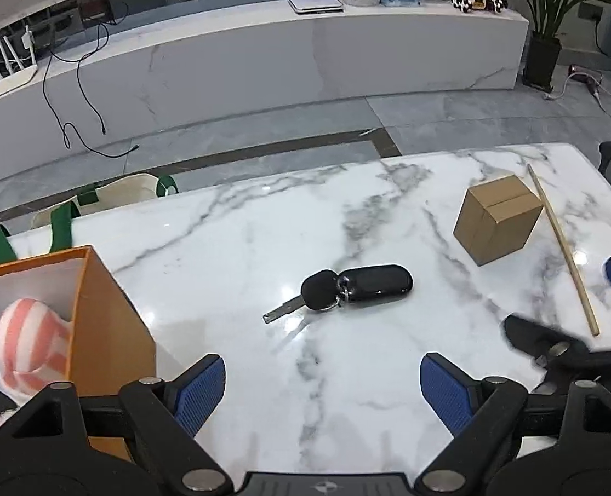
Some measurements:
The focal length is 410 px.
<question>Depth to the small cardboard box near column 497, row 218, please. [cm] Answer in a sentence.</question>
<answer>The range from the camera to the small cardboard box near column 497, row 218 is 29.1 centimetres.</answer>
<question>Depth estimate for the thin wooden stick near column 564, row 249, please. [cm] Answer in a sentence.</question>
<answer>The thin wooden stick near column 564, row 249 lies at roughly 33.4 centimetres from the camera.</answer>
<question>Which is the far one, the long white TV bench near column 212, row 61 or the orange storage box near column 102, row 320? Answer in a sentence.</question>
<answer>From the camera's viewpoint, the farther of the long white TV bench near column 212, row 61 and the orange storage box near column 102, row 320 is the long white TV bench.</answer>
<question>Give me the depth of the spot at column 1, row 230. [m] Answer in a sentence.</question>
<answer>The estimated depth of the spot at column 1, row 230 from the camera is 0.401 metres.</answer>
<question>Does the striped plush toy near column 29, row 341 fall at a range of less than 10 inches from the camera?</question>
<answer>yes</answer>
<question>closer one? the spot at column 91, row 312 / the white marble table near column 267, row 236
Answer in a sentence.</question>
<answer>For the spot at column 91, row 312 versus the white marble table near column 267, row 236, closer to the camera is the spot at column 91, row 312.</answer>
